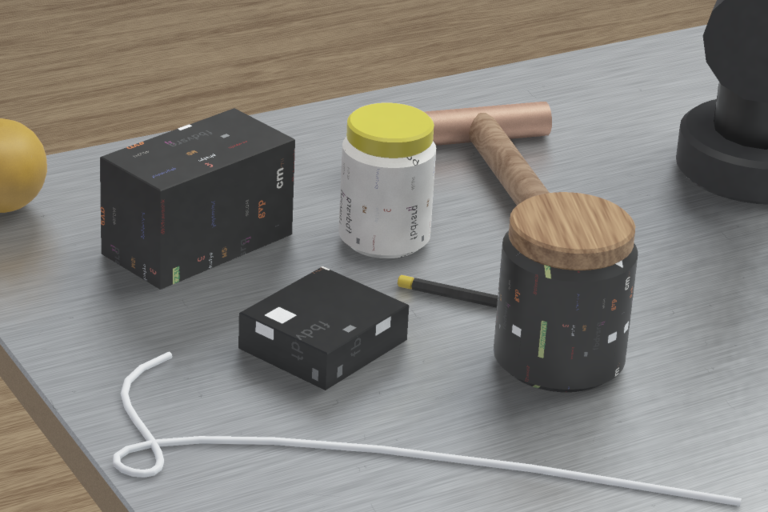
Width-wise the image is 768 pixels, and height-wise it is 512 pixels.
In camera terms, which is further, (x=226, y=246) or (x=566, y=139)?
(x=566, y=139)

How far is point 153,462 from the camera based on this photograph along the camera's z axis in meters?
1.36

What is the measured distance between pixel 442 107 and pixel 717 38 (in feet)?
0.84

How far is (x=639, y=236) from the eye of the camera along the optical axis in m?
1.64

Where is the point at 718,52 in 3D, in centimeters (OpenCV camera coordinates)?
(24.2, -14.7, 165.1)

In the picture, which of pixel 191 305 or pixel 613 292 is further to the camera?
pixel 191 305

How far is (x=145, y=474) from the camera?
134.7 cm

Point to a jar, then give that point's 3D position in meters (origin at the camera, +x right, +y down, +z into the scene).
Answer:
(566,292), at (0.112, 0.022, 1.411)

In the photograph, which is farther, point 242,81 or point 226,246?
point 242,81

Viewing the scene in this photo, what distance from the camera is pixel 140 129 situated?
11.003ft

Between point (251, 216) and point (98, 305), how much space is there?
0.13 metres

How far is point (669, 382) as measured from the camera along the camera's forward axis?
1469 mm

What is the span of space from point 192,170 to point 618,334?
308mm

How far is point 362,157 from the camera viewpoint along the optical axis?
5.110 ft

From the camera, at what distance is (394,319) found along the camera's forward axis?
1.48 metres

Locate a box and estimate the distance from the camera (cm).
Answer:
(323, 327), 145.4 cm

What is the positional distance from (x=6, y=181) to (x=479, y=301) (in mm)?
340

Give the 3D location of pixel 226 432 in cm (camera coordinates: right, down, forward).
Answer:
(-9.6, 10.8, 139.5)

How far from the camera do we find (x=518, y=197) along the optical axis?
1.65m
